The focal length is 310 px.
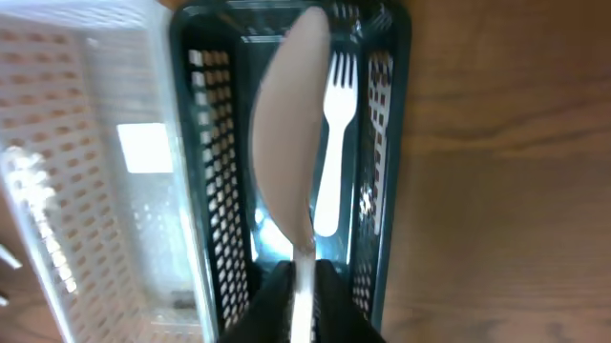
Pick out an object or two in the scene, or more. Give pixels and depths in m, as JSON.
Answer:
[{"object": "basket", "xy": [391, 143], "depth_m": 0.179}, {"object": "fork", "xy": [332, 124], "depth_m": 0.255}]

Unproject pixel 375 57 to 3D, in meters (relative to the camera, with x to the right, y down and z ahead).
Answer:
(0.047, -0.073, 0.201)

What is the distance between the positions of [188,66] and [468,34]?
204mm

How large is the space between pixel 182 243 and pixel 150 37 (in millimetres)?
192

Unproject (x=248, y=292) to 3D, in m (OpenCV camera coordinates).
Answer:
(-0.054, 0.123, 0.310)

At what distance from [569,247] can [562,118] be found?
128mm

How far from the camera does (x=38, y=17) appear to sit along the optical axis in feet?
0.644

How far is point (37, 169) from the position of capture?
21.2cm

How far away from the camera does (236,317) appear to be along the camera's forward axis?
10.74 inches

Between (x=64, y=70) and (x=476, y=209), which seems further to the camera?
(x=476, y=209)

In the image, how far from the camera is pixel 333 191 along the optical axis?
0.276 meters

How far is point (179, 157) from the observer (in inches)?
7.30

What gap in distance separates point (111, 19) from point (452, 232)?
339mm

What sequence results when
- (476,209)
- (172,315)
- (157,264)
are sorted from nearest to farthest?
(476,209) < (157,264) < (172,315)

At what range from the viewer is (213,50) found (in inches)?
8.11

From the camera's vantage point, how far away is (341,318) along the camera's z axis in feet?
0.209

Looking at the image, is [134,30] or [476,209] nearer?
[134,30]

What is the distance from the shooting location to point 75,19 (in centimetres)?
21.7
